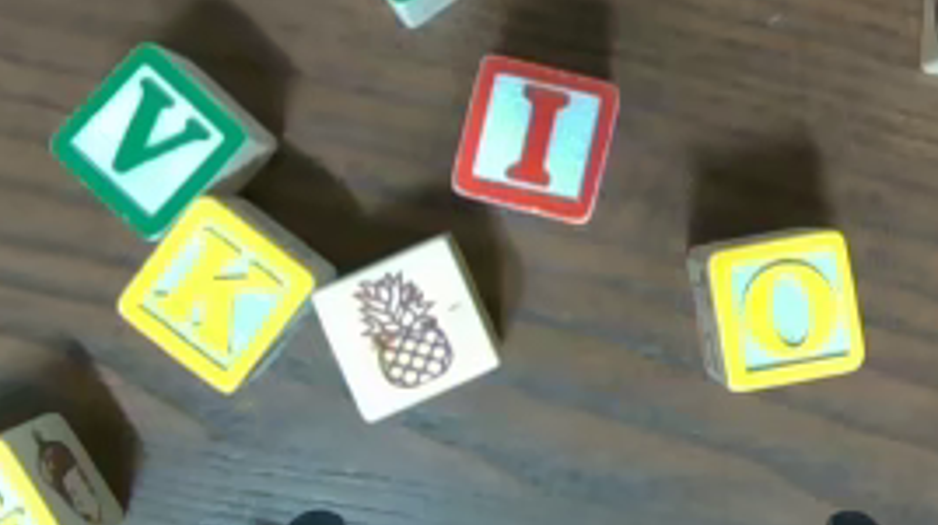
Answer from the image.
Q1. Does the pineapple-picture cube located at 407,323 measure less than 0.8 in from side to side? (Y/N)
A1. N

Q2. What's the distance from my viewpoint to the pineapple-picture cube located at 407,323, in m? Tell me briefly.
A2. Measured from the camera, the pineapple-picture cube located at 407,323 is 0.233 m away.

